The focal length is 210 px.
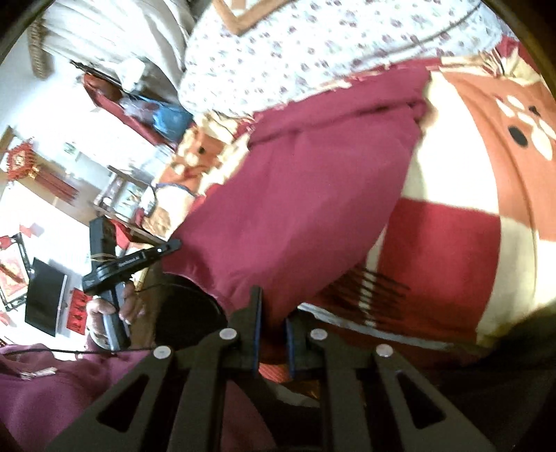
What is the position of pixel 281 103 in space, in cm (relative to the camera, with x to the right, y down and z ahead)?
(4.3, -43.9, 59.9)

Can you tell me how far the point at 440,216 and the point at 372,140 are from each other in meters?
0.111

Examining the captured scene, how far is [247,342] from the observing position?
0.258 feet

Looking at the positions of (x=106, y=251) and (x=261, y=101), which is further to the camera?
(x=261, y=101)

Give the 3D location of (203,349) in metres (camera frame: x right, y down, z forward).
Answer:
(-0.025, 0.043, 0.070)

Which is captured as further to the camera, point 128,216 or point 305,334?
point 128,216

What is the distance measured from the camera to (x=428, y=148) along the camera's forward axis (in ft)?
0.560

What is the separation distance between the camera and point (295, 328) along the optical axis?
0.087 m

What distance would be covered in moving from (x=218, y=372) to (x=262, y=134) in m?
0.455

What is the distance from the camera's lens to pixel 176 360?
0.068 meters

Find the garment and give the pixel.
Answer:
(295, 194)

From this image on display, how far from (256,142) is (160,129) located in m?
0.961

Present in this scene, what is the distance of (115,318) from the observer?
0.847 feet

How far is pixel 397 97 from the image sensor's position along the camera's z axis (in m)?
0.194

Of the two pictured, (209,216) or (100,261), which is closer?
(100,261)

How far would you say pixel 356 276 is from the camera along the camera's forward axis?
19.2 cm

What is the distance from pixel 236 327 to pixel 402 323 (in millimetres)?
151

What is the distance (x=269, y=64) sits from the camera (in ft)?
1.717
